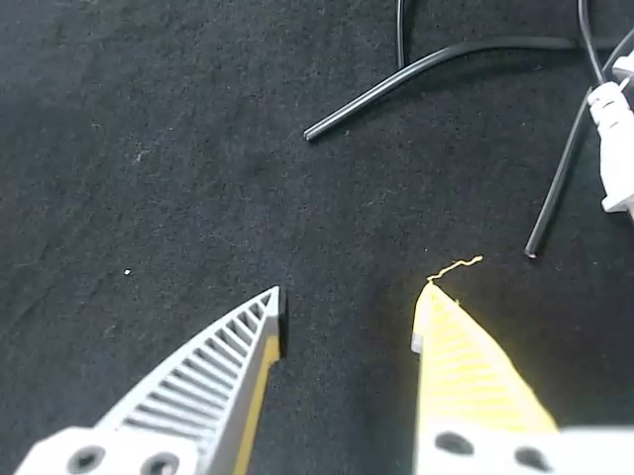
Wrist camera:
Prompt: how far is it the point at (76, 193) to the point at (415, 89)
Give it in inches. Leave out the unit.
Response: 5.7

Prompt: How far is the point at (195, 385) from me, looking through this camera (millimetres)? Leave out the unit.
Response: 92

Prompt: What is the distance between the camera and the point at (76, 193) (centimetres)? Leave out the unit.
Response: 19.2

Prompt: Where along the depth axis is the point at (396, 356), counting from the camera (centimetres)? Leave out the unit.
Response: 14.6

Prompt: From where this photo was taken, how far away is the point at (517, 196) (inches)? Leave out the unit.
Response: 5.9

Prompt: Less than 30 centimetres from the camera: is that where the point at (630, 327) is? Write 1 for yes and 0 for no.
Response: 1

